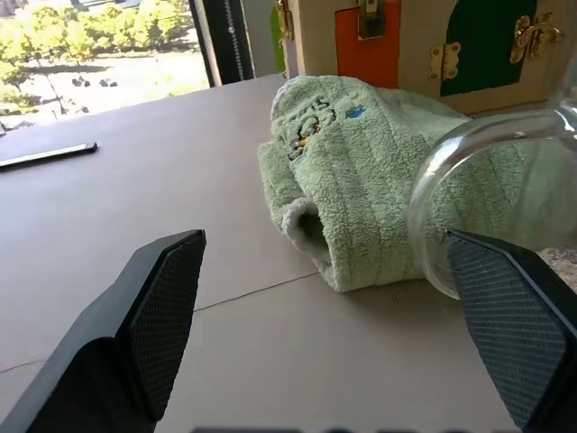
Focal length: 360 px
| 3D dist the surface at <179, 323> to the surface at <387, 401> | 3.3 inches. |
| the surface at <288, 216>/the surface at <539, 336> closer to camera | The surface at <539, 336>. |
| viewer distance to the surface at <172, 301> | 3.1 inches. |
